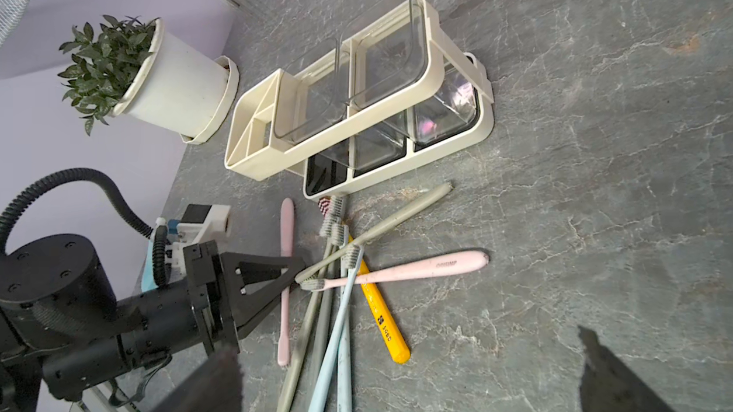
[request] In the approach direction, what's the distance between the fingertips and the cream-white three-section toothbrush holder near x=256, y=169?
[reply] 0.254 m.
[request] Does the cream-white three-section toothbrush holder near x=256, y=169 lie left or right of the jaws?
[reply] Left.
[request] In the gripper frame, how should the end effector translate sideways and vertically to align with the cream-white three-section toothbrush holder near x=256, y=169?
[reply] 0.143 m to the left / 0.091 m down.
